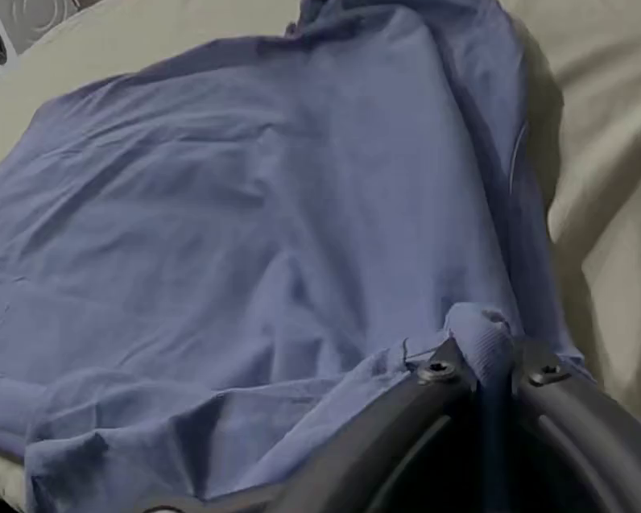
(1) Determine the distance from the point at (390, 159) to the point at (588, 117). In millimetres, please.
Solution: 122 millimeters
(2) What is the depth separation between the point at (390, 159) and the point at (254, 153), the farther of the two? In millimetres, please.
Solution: 65 millimeters
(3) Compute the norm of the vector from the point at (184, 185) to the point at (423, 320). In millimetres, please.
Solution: 222 millimeters
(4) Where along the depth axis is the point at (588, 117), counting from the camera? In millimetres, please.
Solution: 227 millimeters
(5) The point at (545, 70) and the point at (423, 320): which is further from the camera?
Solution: the point at (545, 70)
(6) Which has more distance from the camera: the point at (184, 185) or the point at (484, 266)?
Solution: the point at (184, 185)
